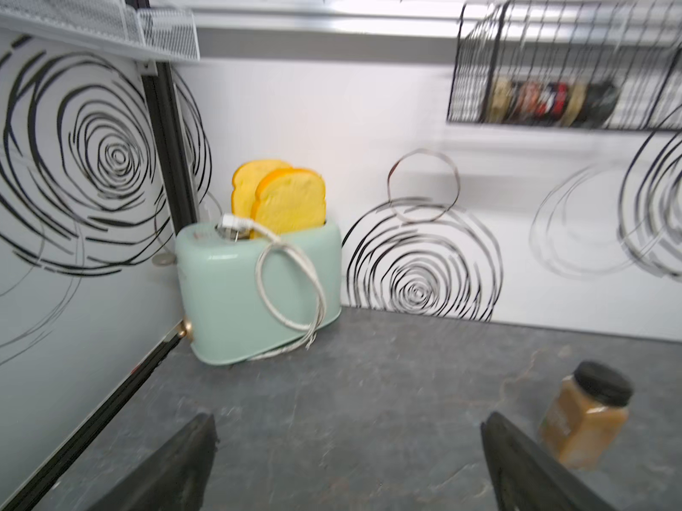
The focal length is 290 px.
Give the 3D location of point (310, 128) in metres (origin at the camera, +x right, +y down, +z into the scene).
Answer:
(-0.049, -0.188, 0.456)

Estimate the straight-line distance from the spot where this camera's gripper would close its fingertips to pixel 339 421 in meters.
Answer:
0.268

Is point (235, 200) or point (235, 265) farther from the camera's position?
point (235, 200)

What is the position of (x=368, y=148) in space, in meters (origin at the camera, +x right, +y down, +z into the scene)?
(0.045, -0.162, 0.464)

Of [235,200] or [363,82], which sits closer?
[235,200]

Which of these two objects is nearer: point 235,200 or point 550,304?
point 235,200

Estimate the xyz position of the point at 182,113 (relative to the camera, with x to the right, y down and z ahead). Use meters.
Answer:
(-0.259, -0.218, 0.475)

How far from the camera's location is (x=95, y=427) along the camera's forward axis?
32.1 centimetres

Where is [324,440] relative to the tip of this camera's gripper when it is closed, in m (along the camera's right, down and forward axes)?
(-0.020, 0.138, 0.216)

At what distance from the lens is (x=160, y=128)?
443 mm

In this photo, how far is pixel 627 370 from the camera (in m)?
0.424

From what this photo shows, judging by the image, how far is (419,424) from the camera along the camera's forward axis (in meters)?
0.331

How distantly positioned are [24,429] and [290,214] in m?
0.350

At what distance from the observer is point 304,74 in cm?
42.4

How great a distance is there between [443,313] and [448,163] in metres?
0.266

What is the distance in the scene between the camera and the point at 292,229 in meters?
0.388

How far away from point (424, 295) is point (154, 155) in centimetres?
51.1

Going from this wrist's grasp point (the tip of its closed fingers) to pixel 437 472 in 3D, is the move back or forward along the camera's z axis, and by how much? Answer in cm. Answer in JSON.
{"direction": "forward", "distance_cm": 19.2}

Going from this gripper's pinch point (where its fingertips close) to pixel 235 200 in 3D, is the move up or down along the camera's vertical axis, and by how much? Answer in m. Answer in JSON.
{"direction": "up", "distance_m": 0.118}

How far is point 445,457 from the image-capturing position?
11.82 inches

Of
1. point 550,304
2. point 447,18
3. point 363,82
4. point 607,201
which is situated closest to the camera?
point 447,18

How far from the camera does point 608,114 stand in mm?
252

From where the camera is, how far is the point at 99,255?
14.63 inches

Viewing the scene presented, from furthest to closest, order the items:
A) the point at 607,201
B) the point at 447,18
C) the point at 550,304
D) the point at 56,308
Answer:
1. the point at 550,304
2. the point at 607,201
3. the point at 447,18
4. the point at 56,308

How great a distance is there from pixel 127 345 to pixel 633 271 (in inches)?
32.35

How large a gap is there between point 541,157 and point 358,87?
0.304 meters

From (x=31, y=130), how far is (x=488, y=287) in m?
0.661
